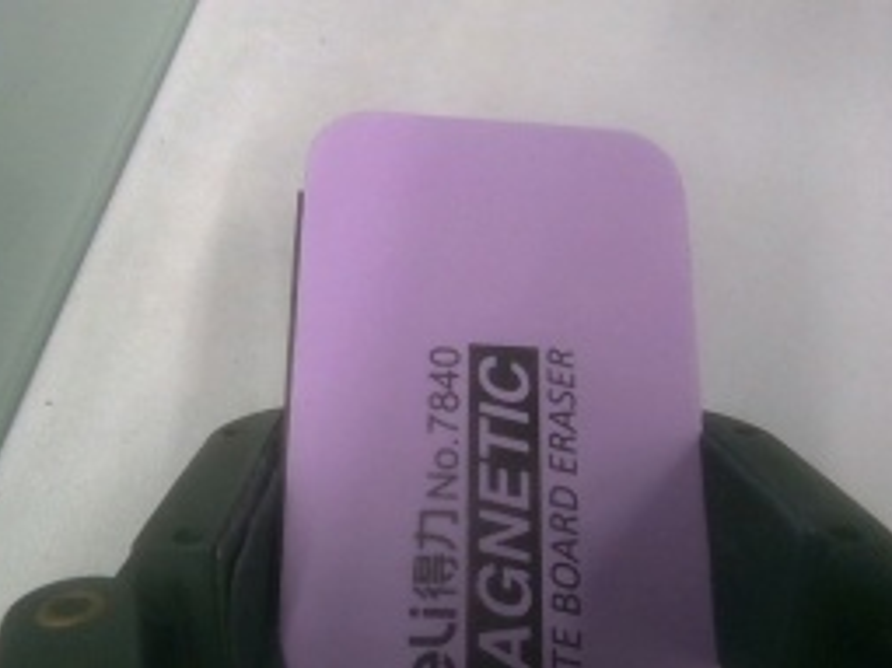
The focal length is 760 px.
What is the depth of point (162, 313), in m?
0.120
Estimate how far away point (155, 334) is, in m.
0.119
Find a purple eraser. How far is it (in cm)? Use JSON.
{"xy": [498, 620], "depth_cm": 7.4}
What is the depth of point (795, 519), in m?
0.068
